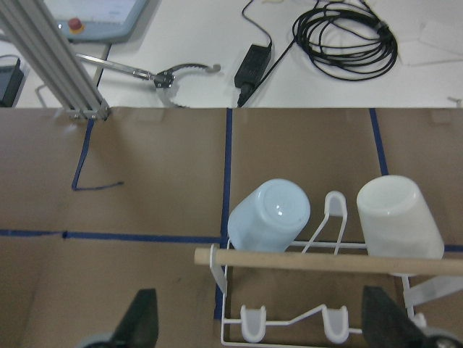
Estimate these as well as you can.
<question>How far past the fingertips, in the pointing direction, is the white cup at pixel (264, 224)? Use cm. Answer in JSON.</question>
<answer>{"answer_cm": 16}</answer>
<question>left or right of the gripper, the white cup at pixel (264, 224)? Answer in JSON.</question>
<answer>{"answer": "right"}</answer>
